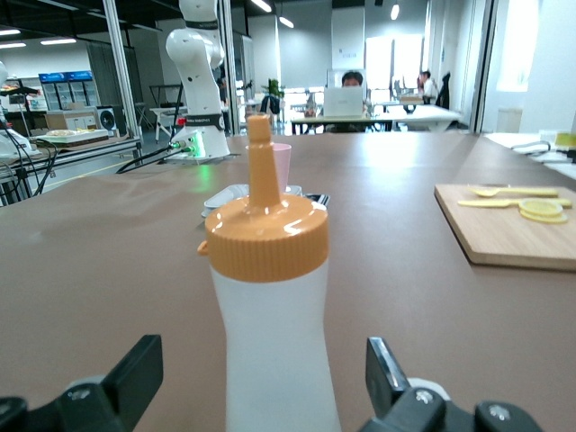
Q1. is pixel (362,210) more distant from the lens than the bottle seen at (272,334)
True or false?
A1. true

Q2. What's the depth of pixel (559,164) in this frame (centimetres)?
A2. 94.0 centimeters

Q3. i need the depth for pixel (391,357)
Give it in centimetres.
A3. 13.0 centimeters

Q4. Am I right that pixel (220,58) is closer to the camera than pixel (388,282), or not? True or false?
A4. false

